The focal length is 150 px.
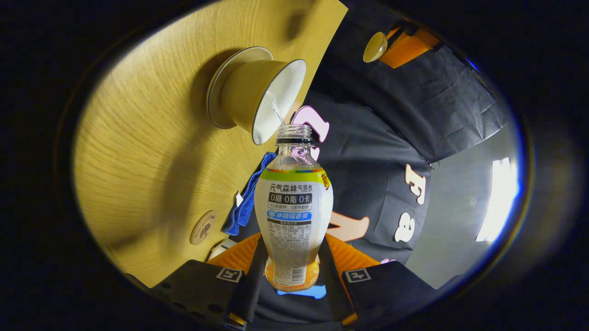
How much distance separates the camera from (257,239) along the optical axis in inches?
4.59

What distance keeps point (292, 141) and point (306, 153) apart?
0.01 meters

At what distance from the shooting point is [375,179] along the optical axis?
85.7 cm

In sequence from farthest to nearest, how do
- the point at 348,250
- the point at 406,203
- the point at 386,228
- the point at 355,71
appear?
1. the point at 406,203
2. the point at 386,228
3. the point at 355,71
4. the point at 348,250

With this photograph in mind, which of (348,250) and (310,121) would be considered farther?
(310,121)

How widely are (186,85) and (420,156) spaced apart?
4.927 feet

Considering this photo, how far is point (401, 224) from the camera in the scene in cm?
76.8

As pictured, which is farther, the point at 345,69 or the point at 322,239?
the point at 345,69

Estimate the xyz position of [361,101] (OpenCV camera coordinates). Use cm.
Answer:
(42.7, -48.7, 78.4)

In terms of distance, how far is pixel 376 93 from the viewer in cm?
67.0

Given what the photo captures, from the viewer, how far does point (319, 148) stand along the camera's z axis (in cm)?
88.0

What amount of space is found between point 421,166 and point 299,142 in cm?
144.1

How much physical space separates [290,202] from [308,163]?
35mm

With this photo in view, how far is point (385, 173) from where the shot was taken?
88.9 centimetres

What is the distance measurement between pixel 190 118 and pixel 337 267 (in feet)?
0.62

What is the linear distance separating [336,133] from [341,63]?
518mm

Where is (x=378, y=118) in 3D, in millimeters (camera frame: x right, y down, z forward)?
(577, -397, 850)

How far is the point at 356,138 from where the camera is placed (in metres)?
0.93

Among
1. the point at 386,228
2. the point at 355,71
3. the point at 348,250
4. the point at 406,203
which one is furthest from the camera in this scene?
the point at 406,203

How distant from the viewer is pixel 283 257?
101 mm

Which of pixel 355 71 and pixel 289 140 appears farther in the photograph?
pixel 355 71

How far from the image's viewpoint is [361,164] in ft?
2.91

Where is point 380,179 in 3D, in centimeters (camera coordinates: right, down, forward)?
(56.5, 7.9, 86.3)
